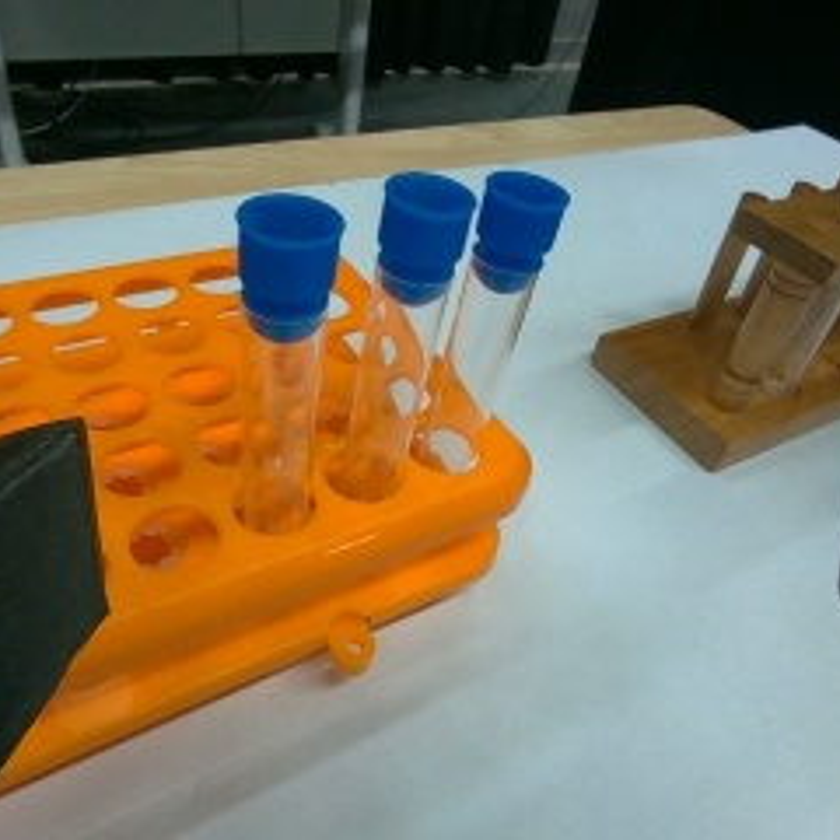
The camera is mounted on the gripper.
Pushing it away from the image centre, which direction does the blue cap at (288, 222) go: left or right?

left

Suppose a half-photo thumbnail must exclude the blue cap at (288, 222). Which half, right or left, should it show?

right

